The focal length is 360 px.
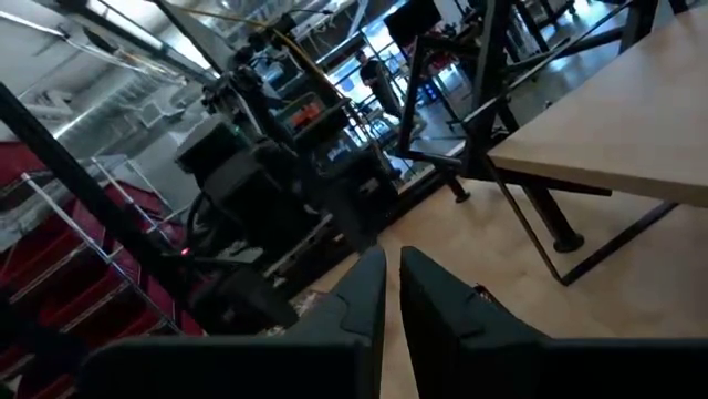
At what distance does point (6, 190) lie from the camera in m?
2.36

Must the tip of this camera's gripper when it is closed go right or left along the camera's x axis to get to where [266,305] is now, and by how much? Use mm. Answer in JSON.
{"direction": "left", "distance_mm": 79}

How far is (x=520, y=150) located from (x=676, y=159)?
0.11 m

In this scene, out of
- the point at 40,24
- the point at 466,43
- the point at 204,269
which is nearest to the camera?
the point at 466,43

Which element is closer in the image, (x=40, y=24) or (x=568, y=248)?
(x=568, y=248)

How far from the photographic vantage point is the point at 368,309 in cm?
6.6

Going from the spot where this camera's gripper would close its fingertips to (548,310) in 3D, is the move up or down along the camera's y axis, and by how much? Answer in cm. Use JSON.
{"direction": "down", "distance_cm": 8.2}

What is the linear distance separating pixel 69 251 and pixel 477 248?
299.4cm

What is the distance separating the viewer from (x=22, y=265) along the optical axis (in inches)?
96.90

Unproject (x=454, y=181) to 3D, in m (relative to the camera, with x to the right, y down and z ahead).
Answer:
(0.182, -0.037, 0.679)

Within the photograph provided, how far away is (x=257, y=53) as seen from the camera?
1369mm

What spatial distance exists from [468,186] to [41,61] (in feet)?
14.88

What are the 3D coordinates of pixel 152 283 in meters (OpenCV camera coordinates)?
(-1.596, 0.636, 2.752)

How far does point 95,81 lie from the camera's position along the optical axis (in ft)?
12.28

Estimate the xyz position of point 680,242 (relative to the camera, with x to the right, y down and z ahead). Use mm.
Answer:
(273, 35, 299)

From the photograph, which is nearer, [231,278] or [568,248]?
[231,278]

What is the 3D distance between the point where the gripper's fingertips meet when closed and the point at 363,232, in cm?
17.8

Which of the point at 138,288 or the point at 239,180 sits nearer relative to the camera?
the point at 239,180

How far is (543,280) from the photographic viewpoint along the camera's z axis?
1.183 ft

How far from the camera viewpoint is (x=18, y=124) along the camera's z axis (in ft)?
2.20

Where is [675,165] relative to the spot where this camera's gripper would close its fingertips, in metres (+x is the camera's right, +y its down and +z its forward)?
(0.121, -0.033, 0.038)

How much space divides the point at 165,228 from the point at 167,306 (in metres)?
0.76

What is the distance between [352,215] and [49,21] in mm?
4679

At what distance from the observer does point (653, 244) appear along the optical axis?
0.31m

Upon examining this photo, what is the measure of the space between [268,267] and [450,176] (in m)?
0.48

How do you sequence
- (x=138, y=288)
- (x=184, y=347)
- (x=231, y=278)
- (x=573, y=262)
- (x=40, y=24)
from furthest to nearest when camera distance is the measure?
1. (x=40, y=24)
2. (x=138, y=288)
3. (x=573, y=262)
4. (x=231, y=278)
5. (x=184, y=347)

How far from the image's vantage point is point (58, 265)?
8.164 ft
